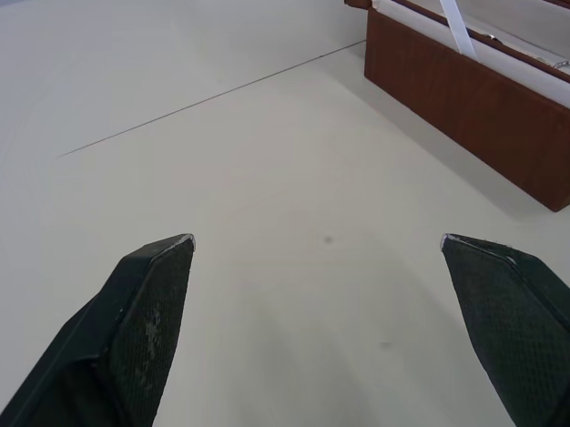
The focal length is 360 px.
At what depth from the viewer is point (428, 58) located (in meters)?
0.21

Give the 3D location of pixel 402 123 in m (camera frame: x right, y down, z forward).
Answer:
(0.079, -0.061, 0.240)

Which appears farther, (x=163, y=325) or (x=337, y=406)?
(x=337, y=406)

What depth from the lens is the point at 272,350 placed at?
14.8 centimetres

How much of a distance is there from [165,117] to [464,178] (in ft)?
0.70

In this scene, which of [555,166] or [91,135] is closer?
[555,166]

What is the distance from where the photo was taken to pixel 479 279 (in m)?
0.08

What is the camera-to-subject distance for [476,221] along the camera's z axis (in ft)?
0.59

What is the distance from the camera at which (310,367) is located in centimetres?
14.5

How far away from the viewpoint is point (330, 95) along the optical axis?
0.887 ft

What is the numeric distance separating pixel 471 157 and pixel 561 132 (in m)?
0.05

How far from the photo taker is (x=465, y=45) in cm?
19.1

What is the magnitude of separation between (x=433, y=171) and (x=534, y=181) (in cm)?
5.0

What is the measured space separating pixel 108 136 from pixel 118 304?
24.4 cm

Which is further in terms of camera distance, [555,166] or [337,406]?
[555,166]

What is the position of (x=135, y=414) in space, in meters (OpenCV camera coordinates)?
(-0.026, 0.035, 0.063)

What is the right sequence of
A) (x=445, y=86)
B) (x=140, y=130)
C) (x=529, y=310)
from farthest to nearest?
(x=140, y=130) > (x=445, y=86) > (x=529, y=310)

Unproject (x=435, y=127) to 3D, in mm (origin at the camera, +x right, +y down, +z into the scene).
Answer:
(98, -56, 232)

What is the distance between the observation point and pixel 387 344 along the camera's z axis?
5.74 inches

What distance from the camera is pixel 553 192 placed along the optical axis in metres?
0.18

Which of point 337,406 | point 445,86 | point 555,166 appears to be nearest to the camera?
point 337,406

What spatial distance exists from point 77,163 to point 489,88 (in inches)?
10.42

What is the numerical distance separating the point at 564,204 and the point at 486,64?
82 millimetres
